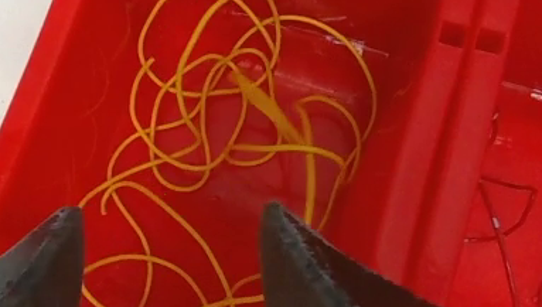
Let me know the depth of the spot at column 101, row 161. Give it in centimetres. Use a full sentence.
From where the picture was taken, the spot at column 101, row 161 is about 23.2 centimetres away.

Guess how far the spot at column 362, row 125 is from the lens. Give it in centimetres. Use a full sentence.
Seen from the camera, the spot at column 362, row 125 lies at a depth of 24.3 centimetres.

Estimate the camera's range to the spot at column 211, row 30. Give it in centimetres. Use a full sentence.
The spot at column 211, row 30 lies at roughly 24.8 centimetres from the camera.

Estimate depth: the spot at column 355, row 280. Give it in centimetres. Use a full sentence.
The spot at column 355, row 280 has a depth from the camera of 9.8 centimetres.

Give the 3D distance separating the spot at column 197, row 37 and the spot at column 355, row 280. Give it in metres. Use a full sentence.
The distance separating the spot at column 197, row 37 and the spot at column 355, row 280 is roughly 0.166 metres.

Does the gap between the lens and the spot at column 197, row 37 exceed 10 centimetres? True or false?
True

